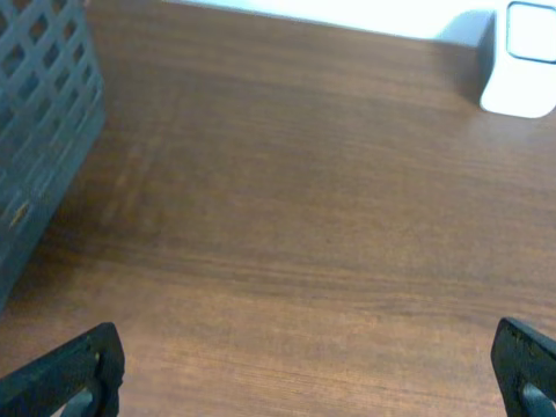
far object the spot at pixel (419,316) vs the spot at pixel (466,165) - the spot at pixel (466,165)
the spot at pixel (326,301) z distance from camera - 12.9 inches
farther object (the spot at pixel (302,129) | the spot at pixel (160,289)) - the spot at pixel (302,129)
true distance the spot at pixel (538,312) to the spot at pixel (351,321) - 6.9 inches
